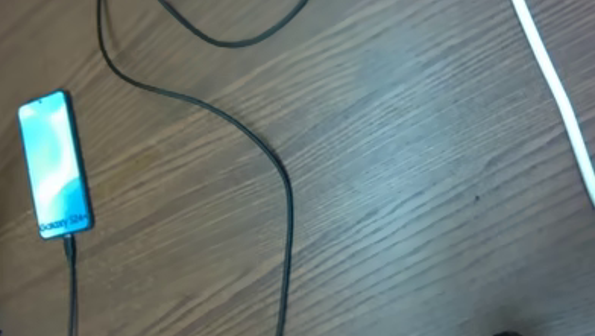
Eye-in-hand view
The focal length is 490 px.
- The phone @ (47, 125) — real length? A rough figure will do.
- 16 cm
